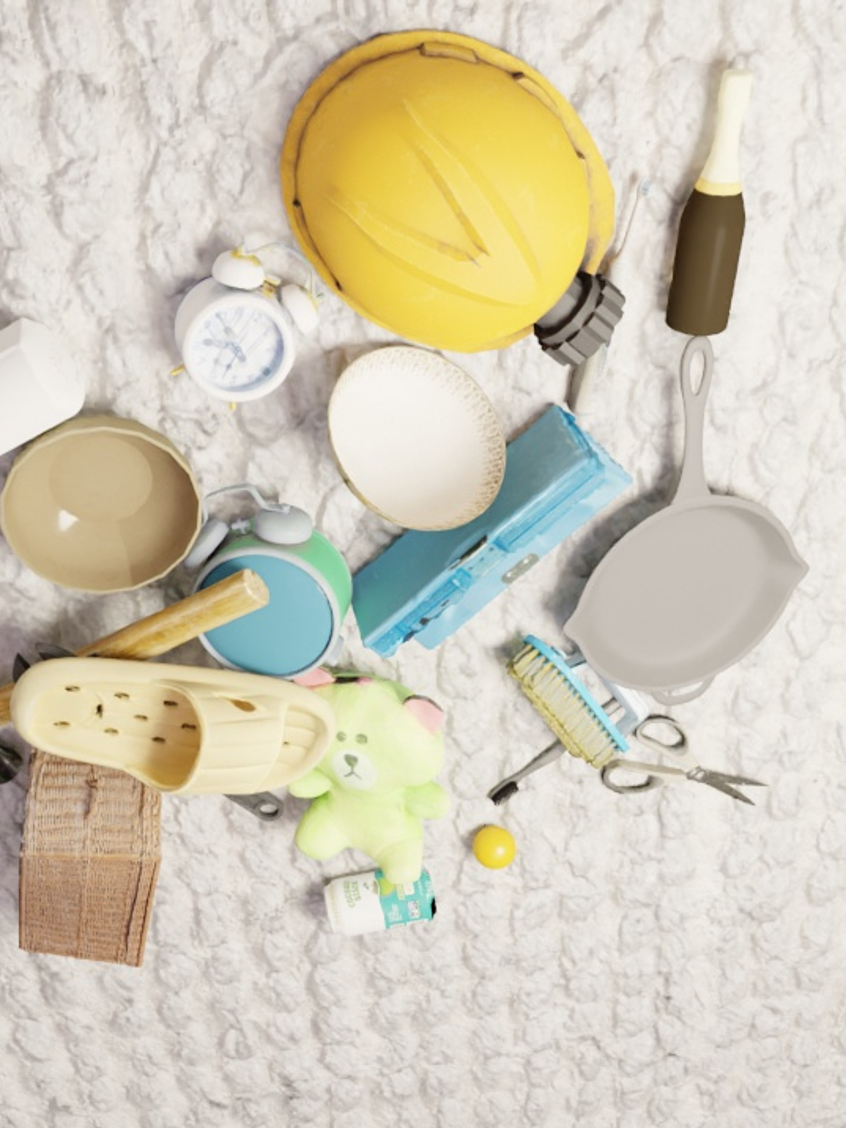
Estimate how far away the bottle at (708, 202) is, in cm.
102.5
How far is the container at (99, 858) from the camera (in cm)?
123.9
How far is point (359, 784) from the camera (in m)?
1.196
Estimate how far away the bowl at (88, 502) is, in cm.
110.5
